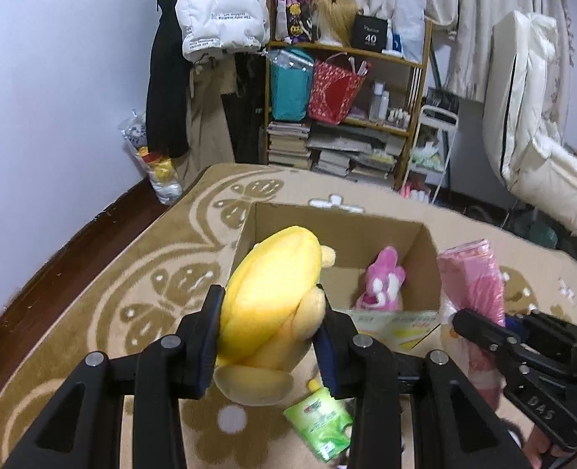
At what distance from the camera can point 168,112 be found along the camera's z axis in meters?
0.911

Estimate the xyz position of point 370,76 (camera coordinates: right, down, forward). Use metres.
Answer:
(0.423, -0.772, 1.079)

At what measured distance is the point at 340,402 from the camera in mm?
237

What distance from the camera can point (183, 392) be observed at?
2.49 inches

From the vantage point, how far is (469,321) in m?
0.135

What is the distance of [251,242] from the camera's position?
1.121ft

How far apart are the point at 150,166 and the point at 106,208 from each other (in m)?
0.308

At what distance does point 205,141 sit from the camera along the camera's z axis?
3.683ft

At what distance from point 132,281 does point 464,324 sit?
16.88 inches

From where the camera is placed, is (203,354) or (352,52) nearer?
(203,354)

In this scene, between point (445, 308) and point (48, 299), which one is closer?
point (445, 308)

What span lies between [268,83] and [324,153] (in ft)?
1.400

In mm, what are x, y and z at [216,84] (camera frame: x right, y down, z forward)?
(-302, -658, 976)

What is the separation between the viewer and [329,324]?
0.092m

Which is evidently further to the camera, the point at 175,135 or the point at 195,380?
the point at 175,135

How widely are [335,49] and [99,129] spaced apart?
106.6 cm

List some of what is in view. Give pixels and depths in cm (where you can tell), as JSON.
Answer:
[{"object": "green packet", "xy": [323, 423], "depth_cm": 21.6}, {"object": "open cardboard box", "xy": [422, 245], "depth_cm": 33.1}, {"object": "beige patterned rug", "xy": [100, 308], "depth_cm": 31.1}, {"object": "folded white mattress", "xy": [536, 118]}, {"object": "yellow plush toy", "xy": [274, 287], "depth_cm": 9.4}]

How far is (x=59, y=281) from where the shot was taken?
2.636ft
